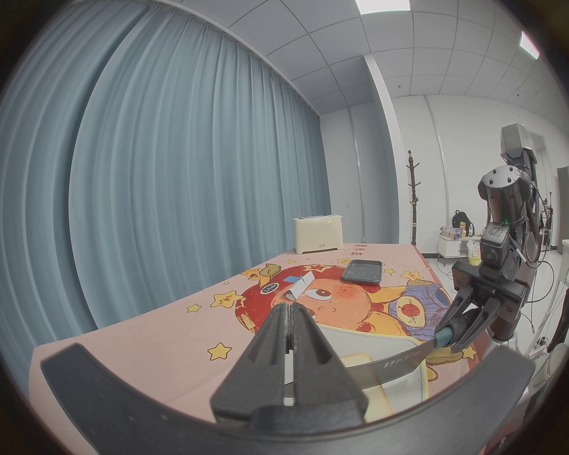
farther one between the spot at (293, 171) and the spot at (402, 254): The spot at (293, 171).
